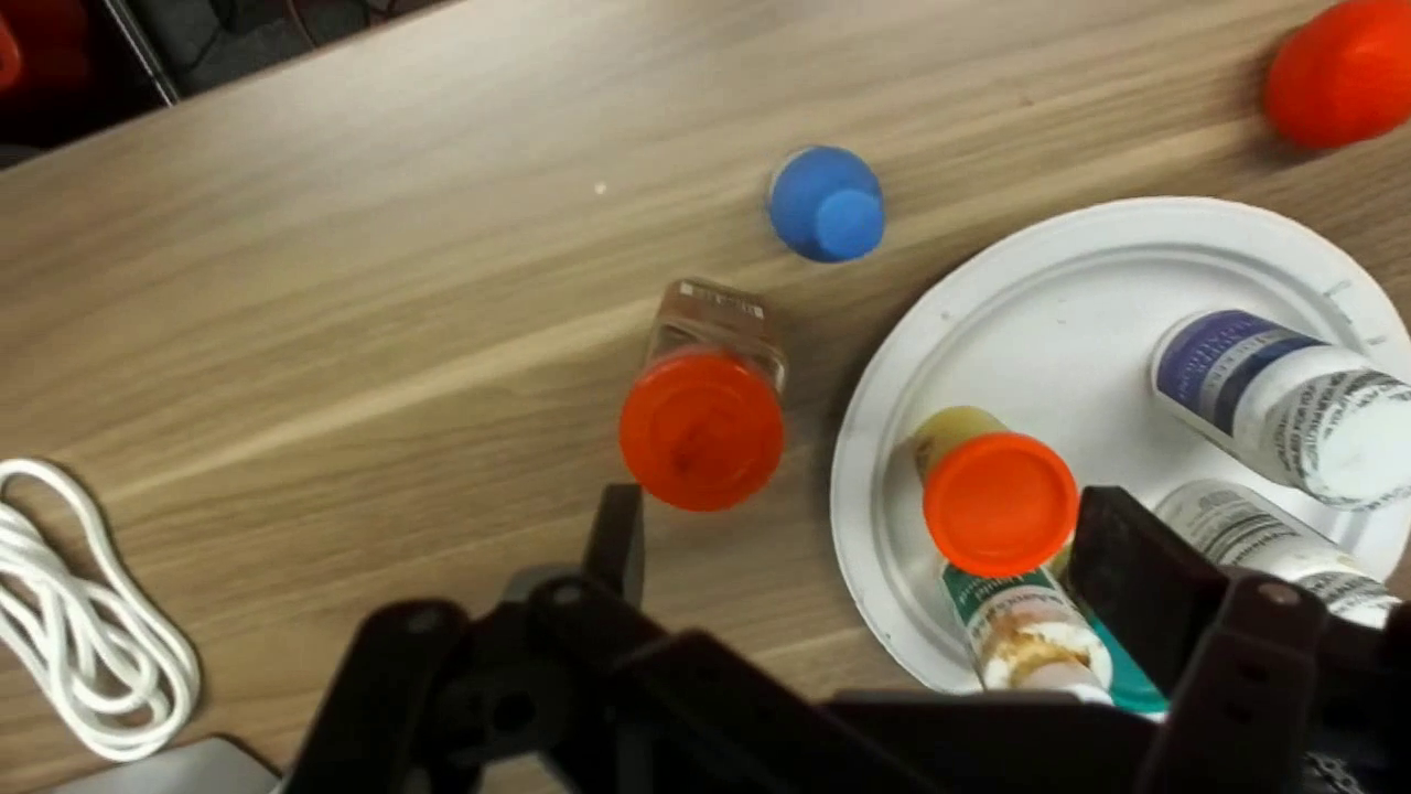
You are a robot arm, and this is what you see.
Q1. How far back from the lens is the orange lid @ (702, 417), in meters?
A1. About 0.210 meters

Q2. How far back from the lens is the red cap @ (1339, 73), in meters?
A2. About 0.241 meters

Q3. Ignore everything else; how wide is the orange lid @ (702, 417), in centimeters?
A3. About 4.3 centimeters

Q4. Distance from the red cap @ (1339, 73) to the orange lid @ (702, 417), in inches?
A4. About 8.6 inches

